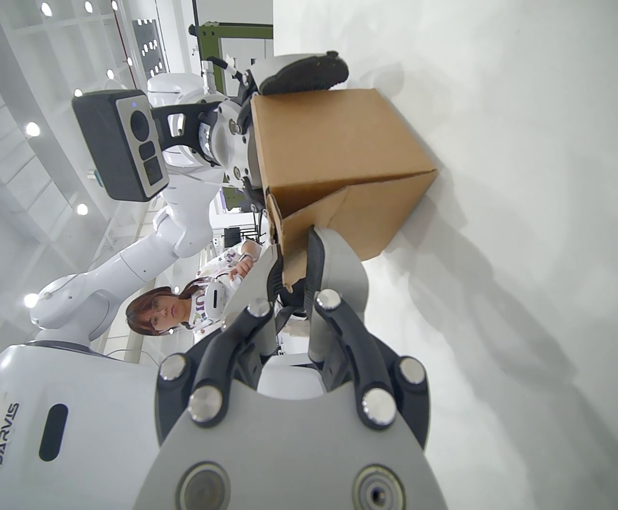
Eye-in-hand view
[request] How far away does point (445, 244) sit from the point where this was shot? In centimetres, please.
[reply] 11.3
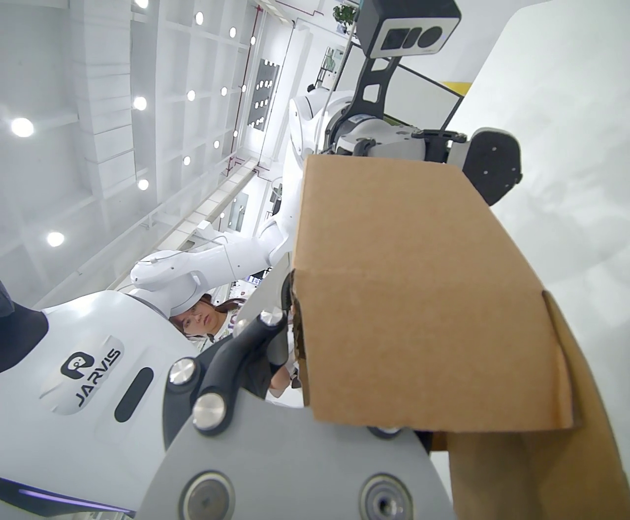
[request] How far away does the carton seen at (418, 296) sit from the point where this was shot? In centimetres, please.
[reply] 6.9
